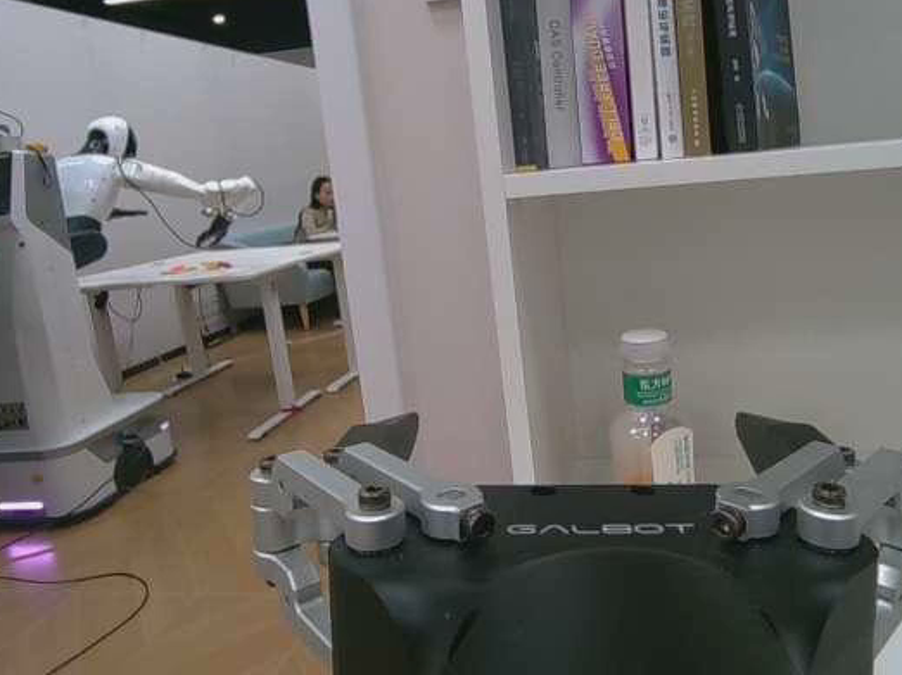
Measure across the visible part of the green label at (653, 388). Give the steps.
True size ≈ 3.8 cm
Endpoints: (625, 390), (671, 388)
Size in the image = sqrt((671 - 625)^2 + (390 - 388)^2) = 46 px
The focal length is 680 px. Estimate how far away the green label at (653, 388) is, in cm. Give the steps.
Depth = focal length * true size / size in the image = 680 * 3.8 / 46 = 56.2 cm
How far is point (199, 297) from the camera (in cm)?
467.4
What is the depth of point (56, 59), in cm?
364.5
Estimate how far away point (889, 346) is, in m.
0.721
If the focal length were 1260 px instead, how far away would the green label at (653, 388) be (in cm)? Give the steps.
Depth = focal length * true size / size in the image = 1260 * 3.8 / 46 = 104.1 cm
